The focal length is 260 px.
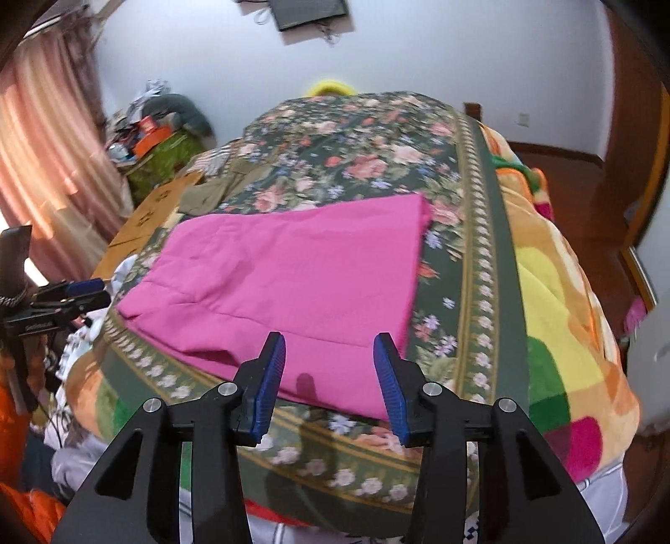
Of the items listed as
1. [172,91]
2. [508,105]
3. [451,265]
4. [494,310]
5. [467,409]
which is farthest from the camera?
[172,91]

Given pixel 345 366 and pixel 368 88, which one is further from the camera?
pixel 368 88

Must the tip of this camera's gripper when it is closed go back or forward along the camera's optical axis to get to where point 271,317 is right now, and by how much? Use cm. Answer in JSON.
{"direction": "forward", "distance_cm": 8.8}

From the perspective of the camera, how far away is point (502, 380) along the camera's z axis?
15.3cm

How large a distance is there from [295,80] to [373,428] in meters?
1.692

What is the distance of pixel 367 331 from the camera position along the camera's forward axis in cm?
19.5

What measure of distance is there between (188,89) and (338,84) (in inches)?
40.87

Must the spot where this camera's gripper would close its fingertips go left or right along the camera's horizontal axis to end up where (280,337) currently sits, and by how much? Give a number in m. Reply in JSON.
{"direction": "left", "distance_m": 0.022}

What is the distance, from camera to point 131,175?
4.222ft

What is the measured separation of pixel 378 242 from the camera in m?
0.268

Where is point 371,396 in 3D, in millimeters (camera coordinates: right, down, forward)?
(27, 72, 144)

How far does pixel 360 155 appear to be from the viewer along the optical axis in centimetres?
39.7

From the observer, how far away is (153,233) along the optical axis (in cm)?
50.7

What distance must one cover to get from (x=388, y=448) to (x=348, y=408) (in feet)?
0.122

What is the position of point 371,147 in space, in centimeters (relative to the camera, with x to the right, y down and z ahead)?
(7.7, -22.4, 40.4)

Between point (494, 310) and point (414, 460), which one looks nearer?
point (414, 460)

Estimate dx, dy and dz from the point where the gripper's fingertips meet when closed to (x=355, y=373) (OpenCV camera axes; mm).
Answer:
(17, 26, 29)

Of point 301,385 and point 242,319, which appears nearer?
point 301,385

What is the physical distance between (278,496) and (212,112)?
1974mm

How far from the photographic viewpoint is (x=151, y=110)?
1141 millimetres

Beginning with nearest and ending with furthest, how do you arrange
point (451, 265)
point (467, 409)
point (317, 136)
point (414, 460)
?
point (467, 409) → point (414, 460) → point (451, 265) → point (317, 136)

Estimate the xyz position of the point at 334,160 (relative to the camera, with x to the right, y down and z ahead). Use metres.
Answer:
(0.012, -0.206, 0.425)

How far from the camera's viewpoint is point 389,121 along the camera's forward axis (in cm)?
52.6

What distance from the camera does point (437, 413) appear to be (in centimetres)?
6.4

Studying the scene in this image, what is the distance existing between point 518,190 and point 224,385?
1.470ft

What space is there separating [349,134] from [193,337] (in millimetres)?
470

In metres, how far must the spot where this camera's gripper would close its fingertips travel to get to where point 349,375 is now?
0.041
